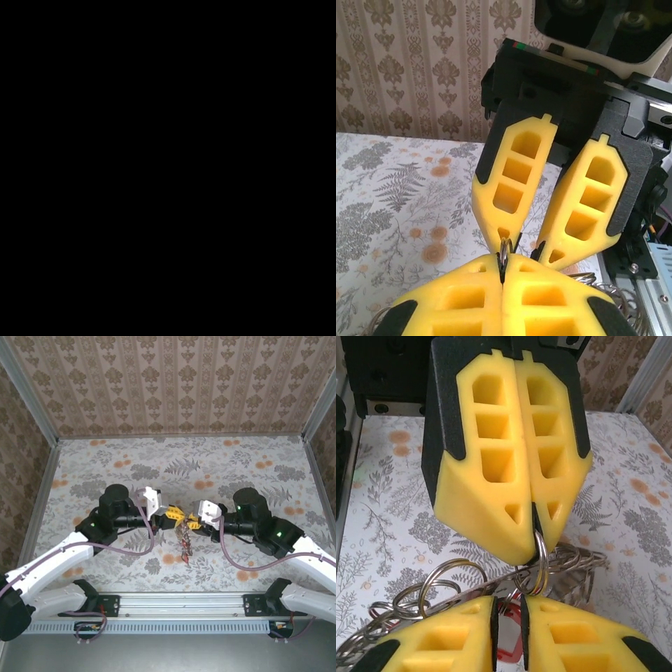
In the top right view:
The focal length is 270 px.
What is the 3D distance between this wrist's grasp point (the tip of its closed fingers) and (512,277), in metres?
0.022

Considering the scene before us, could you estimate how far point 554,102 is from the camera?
0.396 feet

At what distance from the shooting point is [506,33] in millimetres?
599

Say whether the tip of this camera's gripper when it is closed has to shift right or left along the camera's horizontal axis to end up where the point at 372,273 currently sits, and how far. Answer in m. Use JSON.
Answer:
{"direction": "left", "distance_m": 0.192}

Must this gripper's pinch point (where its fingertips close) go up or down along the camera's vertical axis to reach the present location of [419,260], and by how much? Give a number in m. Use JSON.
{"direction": "down", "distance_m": 0.106}

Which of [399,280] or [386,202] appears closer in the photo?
[399,280]

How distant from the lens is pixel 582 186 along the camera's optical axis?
0.111 meters

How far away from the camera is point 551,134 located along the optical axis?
115 mm

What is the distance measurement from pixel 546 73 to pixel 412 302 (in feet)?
0.331

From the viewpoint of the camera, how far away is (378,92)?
2.323ft

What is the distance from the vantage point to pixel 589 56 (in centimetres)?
12.9

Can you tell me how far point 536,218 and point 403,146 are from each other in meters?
0.385

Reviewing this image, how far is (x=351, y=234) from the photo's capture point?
1.461 ft

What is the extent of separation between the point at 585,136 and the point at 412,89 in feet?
2.158

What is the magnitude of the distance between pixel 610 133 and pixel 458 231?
1.269 feet

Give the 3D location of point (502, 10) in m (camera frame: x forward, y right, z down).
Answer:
(0.575, -0.002, -0.333)

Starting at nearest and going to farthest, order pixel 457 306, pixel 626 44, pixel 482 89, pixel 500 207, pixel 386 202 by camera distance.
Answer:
pixel 457 306
pixel 626 44
pixel 500 207
pixel 482 89
pixel 386 202

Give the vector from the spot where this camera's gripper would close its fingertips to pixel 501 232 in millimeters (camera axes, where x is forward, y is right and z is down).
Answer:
(16, 0, -8)

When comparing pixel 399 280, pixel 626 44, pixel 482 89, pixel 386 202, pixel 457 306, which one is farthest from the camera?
pixel 386 202

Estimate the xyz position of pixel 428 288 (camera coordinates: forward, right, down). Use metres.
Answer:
(0.068, -0.019, 0.030)

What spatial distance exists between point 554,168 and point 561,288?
0.566 m

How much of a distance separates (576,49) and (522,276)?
0.106 m

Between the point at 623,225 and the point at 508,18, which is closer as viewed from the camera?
the point at 623,225

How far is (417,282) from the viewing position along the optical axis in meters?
0.382

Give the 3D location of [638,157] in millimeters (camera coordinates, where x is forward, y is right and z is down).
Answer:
(113, 55, -4)

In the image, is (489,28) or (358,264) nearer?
(358,264)

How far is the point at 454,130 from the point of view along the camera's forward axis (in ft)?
2.476
